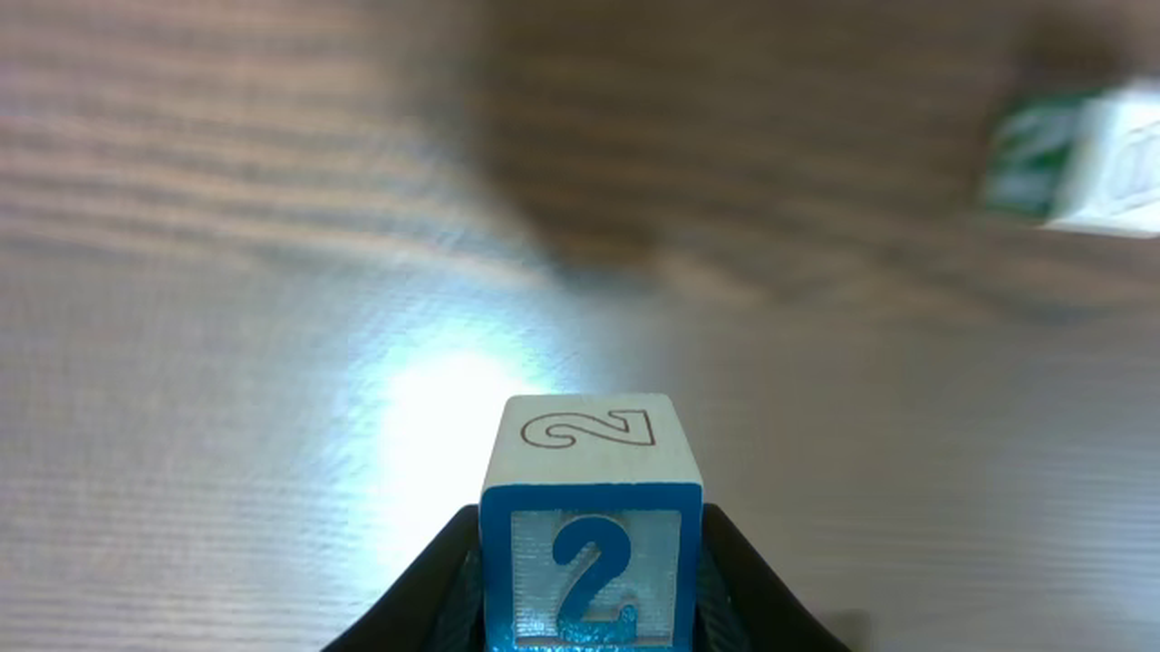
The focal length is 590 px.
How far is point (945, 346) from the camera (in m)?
0.18
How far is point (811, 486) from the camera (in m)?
0.19
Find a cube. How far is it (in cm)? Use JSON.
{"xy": [1073, 169], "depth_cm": 14.5}
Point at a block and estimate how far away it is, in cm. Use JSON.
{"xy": [593, 498], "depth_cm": 7.7}
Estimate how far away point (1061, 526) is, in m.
0.20
